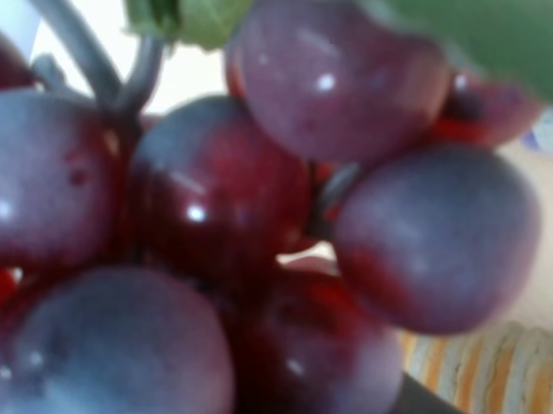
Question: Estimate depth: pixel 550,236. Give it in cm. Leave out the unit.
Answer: 28.2

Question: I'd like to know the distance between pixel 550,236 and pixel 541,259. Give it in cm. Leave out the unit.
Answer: 1.2

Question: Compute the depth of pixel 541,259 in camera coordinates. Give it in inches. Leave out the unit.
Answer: 11.2

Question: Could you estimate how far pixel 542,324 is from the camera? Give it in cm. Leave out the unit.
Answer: 28.3

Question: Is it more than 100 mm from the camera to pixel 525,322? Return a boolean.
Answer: true

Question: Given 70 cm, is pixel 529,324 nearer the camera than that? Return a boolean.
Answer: true

